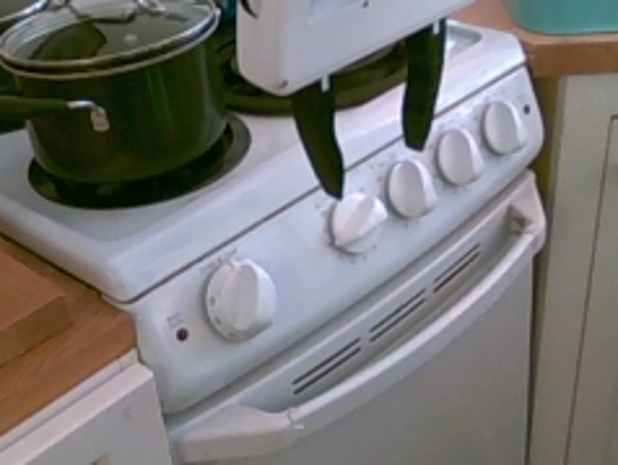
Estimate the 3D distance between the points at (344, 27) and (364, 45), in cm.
2.5
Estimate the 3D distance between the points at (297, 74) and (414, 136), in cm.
15.6
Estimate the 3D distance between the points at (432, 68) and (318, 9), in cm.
13.3
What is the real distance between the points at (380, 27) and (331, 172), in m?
0.100
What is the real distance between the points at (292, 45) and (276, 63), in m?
0.015
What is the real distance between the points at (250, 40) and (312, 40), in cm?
3.8
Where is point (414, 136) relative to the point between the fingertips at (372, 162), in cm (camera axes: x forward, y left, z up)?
1.7, -3.1, 2.0
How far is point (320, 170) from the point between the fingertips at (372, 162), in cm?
5.1
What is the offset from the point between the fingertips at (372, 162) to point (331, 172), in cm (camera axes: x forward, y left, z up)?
-4.3, 3.0, -1.1
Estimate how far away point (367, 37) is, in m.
0.643
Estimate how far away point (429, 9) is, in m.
0.674
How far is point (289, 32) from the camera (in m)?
0.596
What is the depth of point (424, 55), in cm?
70.1
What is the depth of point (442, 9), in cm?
68.3
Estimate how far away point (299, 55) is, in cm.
60.9
